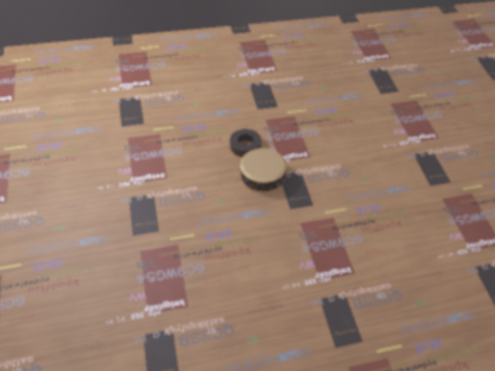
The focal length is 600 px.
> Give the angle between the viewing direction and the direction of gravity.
Roughly 42 deg.
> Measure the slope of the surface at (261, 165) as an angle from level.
Roughly 0 deg.
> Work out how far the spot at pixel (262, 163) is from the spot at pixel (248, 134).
Roughly 10 centimetres.
